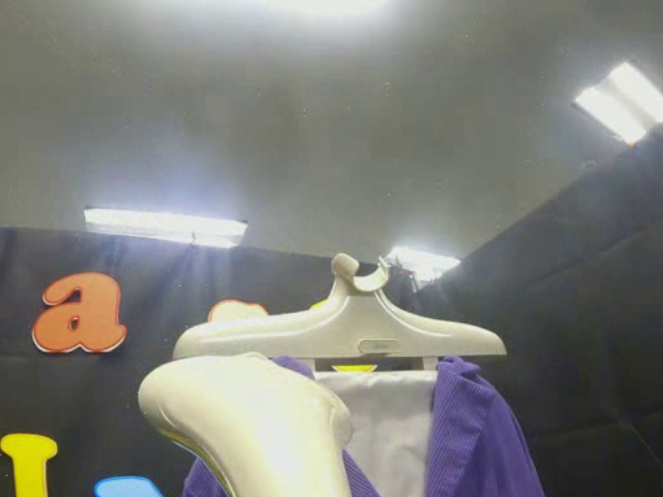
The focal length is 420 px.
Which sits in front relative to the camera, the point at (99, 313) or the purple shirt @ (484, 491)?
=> purple shirt @ (484, 491)
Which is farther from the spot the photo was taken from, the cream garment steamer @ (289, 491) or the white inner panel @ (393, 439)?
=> white inner panel
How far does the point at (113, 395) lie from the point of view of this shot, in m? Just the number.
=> 0.744
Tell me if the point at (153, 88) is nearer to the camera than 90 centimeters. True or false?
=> False.
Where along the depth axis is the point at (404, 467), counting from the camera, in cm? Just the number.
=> 31.4
